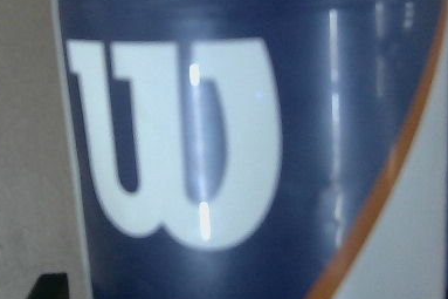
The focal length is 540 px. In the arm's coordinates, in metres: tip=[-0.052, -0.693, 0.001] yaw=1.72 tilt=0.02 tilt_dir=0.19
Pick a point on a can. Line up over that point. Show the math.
Can: pixel (252, 4)
Where the gripper would land: (231, 283)
Offset right in the image ≈ -0.001 m
Offset up in the image ≈ 0.079 m
Image right, in the arm's axes = (cos(yaw), sin(yaw)) = (cos(1.72), sin(1.72)) = (-0.149, 0.989)
Image up, in the arm's axes = (-sin(yaw), cos(yaw)) = (-0.989, -0.149)
Move = offset right × image right + offset up × image up = -0.001 × (-0.149, 0.989) + 0.079 × (-0.989, -0.149) = (-0.078, -0.013) m
Target = tip + move = (-0.052, -0.693) + (-0.078, -0.013) = (-0.130, -0.706) m
Distance to move = √((-0.078)² + (-0.013)²) = 0.079 m
Lined up before the move (within 0.02 m)? 0.079 ≥ 0.02, so no
